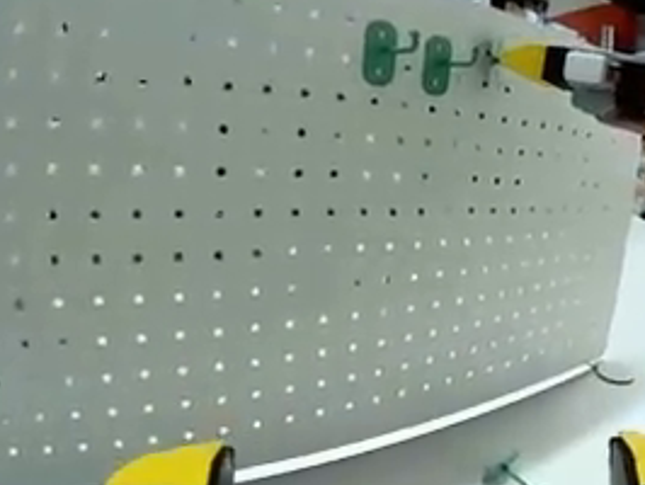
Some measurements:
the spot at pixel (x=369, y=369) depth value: 15.5 in
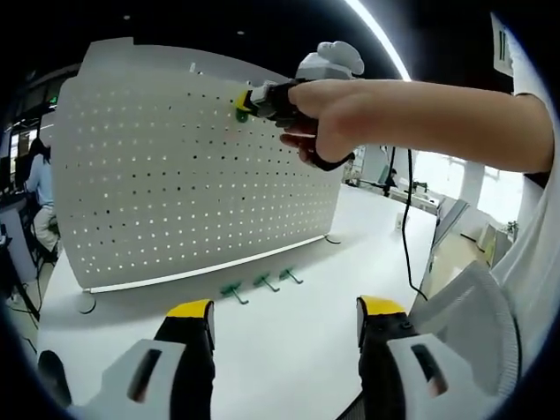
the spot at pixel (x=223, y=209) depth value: 13.4 in
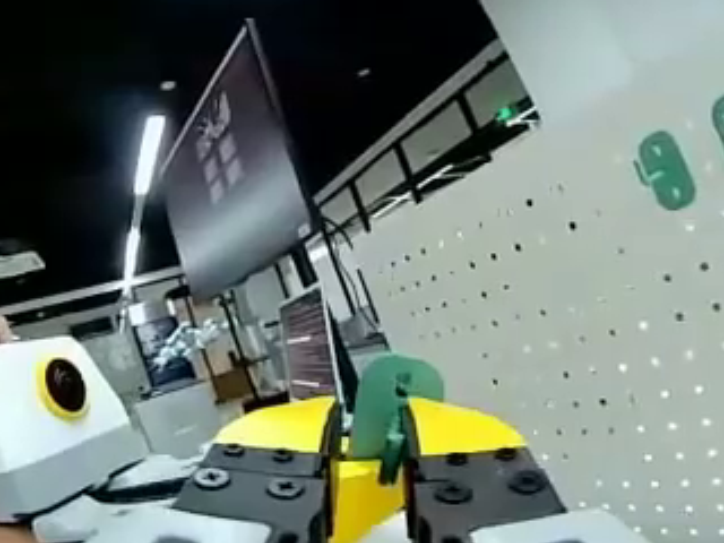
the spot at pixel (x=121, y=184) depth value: 150.1 in
